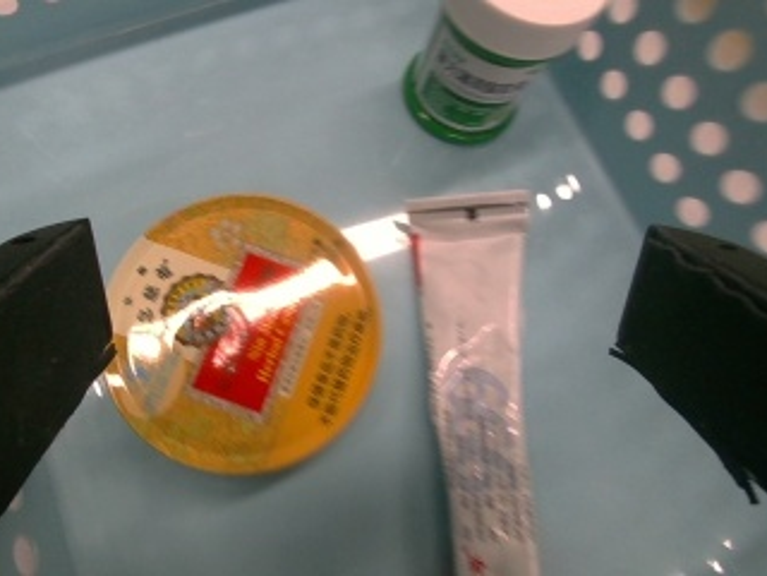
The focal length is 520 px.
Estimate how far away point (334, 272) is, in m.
0.13
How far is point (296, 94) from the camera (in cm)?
17.4
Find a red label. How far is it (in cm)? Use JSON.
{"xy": [245, 354], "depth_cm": 12.7}
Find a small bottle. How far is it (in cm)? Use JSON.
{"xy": [499, 37], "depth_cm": 12.6}
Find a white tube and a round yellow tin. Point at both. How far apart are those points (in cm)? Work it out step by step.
White tube: at (468, 229), depth ≈ 15.3 cm
Round yellow tin: at (240, 296), depth ≈ 13.0 cm
Difference across the image ≈ 6.6 cm
Depth difference = 15.3 - 13.0 = 2.3 cm
Straight-line distance = sqrt(difference across the image^2 + depth difference^2) = sqrt(6.6^2 + 2.3^2) = 7.0 cm
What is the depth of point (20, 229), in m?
0.16
